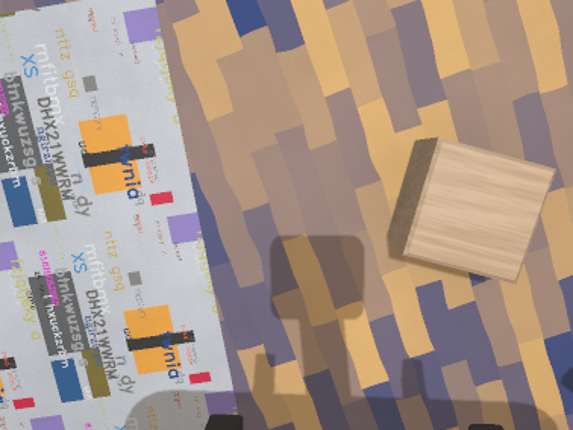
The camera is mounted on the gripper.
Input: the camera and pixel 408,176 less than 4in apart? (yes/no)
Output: no
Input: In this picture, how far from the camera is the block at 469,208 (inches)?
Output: 6.1in
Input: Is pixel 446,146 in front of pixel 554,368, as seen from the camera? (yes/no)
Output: yes
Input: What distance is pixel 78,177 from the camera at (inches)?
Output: 8.0in
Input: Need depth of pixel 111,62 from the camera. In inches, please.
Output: 7.7in
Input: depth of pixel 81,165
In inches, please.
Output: 8.0in
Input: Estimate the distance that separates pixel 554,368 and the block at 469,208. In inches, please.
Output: 4.0in
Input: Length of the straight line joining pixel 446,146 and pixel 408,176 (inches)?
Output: 1.3in
